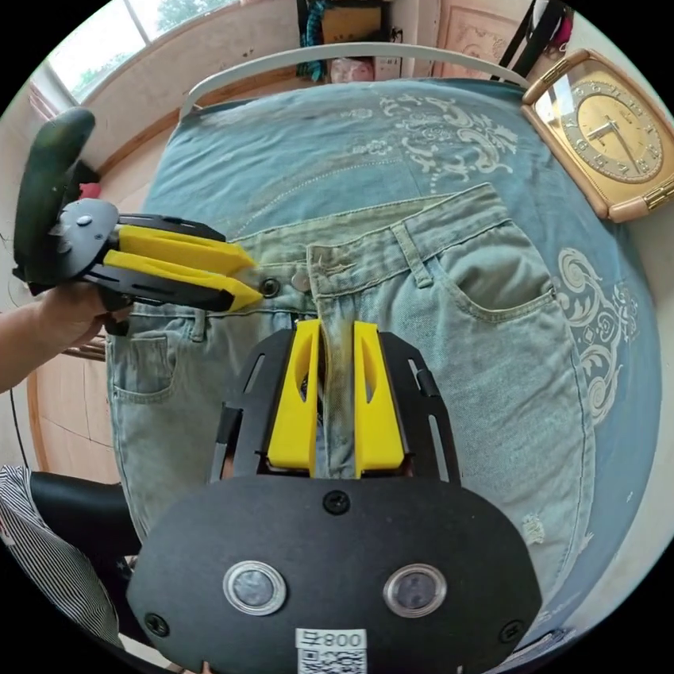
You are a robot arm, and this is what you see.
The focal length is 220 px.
The distance between the lens and point (328, 517) is 43 millimetres.
The straight-line distance between point (338, 494) and point (438, 512) is 26 millimetres.
The camera sees point (361, 499) at a depth of 47 millimetres.
Looking through the camera, point (291, 501) is about 46 millimetres away.
From point (432, 492) to point (328, 517) it is 27 millimetres.
The real-world distance between point (361, 499) and point (291, 501) is approximately 17 millimetres.
In camera coordinates, point (338, 494) has a depth of 49 millimetres.
In this photo, of point (169, 198) and point (432, 492), the one closer to the camera is point (432, 492).
